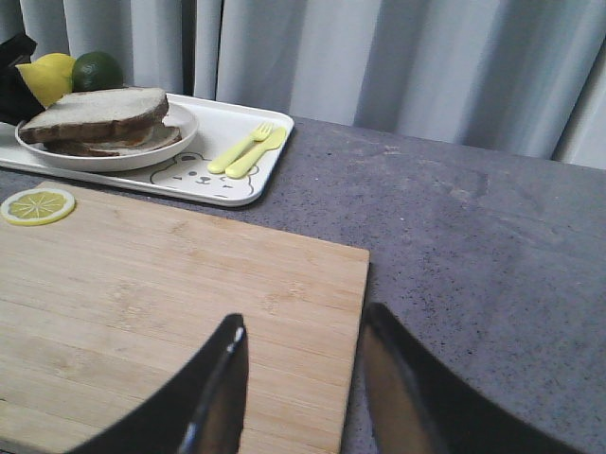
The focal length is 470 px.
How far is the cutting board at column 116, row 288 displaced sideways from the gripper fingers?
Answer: 141 mm to the left.
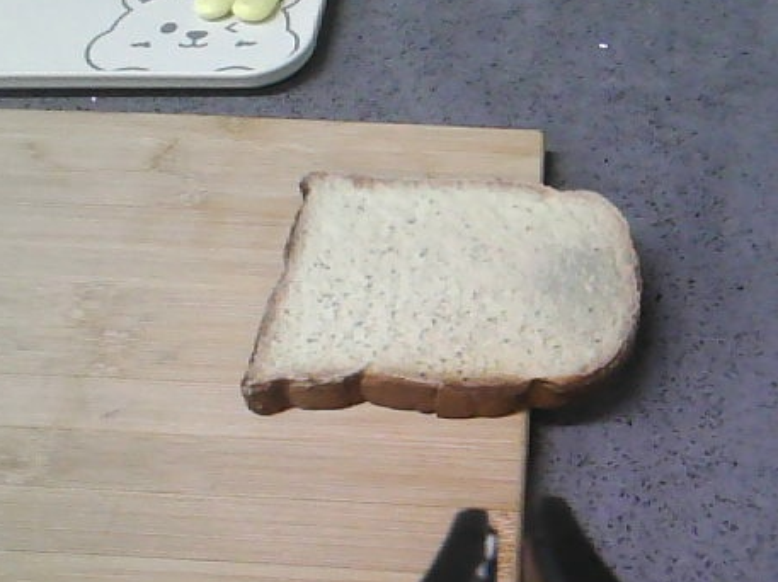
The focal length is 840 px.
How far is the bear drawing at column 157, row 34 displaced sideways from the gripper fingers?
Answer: 196 mm to the left.
